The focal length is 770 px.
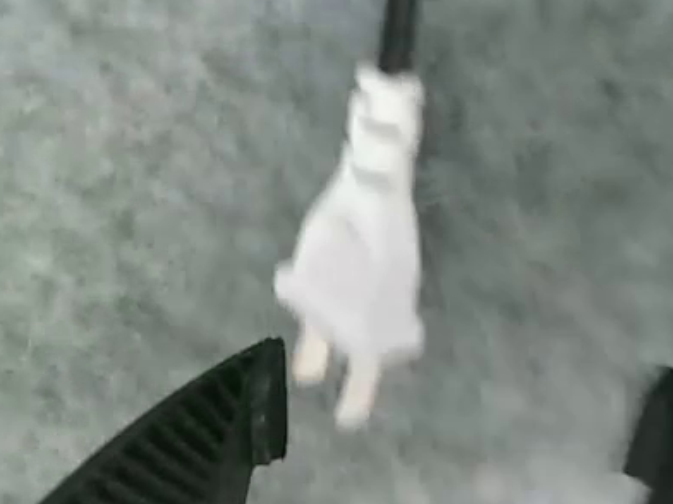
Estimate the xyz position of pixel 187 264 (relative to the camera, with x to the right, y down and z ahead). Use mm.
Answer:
(-25, 2, 133)

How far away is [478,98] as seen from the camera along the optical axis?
4.19 inches

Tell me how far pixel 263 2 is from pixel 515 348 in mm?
69

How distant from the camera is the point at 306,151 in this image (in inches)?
4.58

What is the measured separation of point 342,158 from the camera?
115mm

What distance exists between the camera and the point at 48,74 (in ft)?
0.38

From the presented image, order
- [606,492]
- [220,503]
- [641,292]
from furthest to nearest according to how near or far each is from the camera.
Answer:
[606,492] > [641,292] > [220,503]

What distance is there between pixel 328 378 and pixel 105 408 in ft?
0.16

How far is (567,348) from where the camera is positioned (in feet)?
0.42

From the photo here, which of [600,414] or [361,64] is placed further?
[600,414]

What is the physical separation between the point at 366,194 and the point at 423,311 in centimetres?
2.9

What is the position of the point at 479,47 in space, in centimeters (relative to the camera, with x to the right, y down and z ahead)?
(1.9, -2.7, 10.2)

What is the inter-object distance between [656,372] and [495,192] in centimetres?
4.4

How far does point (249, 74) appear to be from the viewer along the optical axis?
11.1cm

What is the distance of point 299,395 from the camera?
0.481 feet

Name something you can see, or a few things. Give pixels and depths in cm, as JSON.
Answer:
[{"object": "white two-prong plug", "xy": [357, 252], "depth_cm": 11.4}]

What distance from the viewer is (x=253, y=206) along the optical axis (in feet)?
0.41

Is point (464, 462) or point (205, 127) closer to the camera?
point (205, 127)
